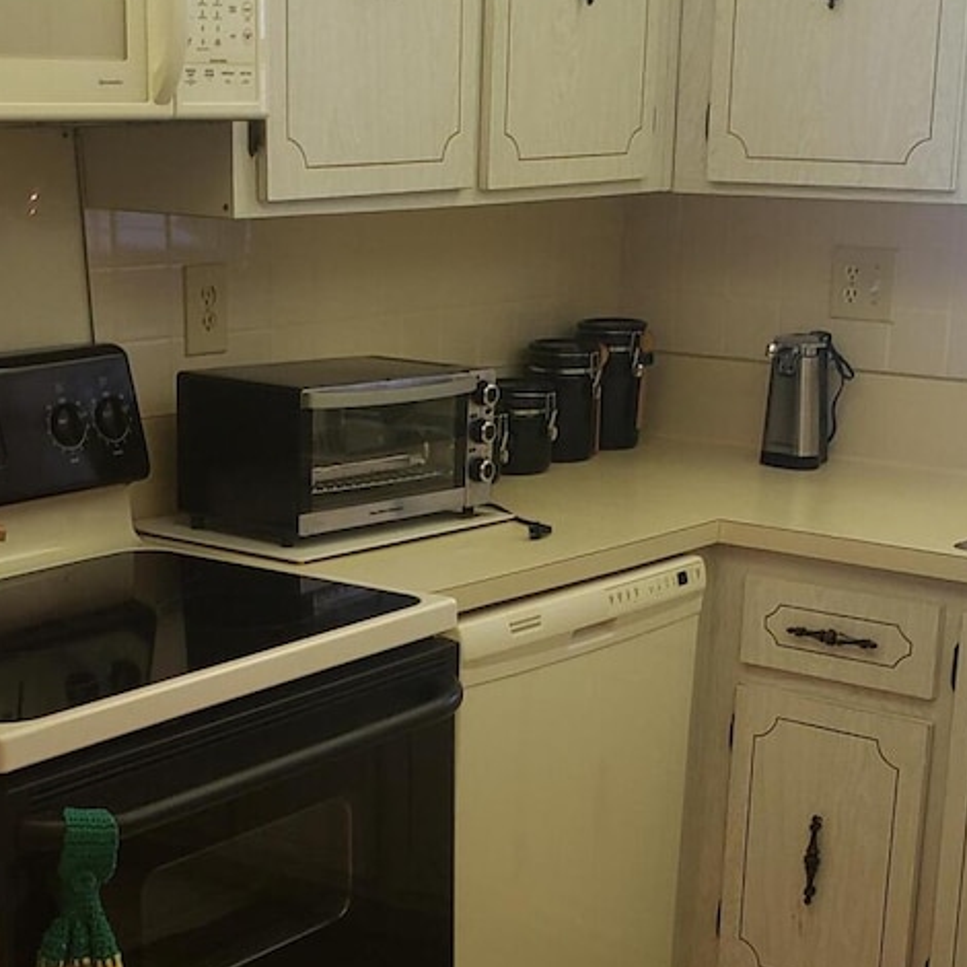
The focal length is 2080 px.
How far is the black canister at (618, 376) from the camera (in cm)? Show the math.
Edge pixels: (607, 316), (632, 449)
Actual size ≈ 24.0 cm
Size in pixels = √((632 - 607)² + (449 - 316)²) = 135 px
Depth = focal length × actual size / size in pixels = 2080 × 24.0 / 135 = 369.8 cm
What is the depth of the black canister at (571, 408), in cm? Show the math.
Edge pixels: (551, 338), (586, 461)
Actual size ≈ 21.9 cm
Size in pixels = √((586 - 551)² + (461 - 338)²) = 128 px
Depth = focal length × actual size / size in pixels = 2080 × 21.9 / 128 = 355.9 cm
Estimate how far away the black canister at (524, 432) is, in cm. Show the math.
Edge pixels: (526, 375), (526, 477)
Actual size ≈ 16.8 cm
Size in pixels = 477 - 375 = 102 px
Depth = focal length × actual size / size in pixels = 2080 × 16.8 / 102 = 342.6 cm
